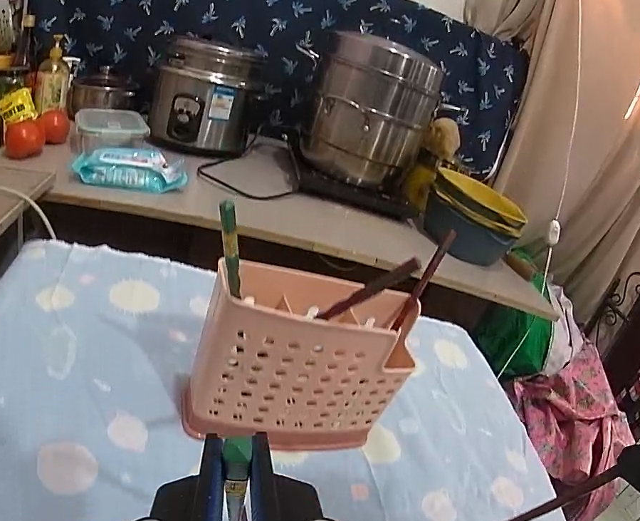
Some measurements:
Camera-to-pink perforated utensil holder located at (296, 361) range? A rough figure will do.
32 cm
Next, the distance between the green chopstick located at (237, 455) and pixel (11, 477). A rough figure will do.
26 cm
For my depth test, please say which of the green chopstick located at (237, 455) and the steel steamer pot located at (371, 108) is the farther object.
the steel steamer pot
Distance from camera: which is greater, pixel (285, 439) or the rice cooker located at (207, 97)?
the rice cooker located at (207, 97)
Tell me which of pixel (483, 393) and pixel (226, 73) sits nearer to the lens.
pixel (483, 393)
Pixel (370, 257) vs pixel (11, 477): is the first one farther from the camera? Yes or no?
yes
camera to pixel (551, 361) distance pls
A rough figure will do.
103 cm
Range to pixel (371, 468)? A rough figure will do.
39 cm
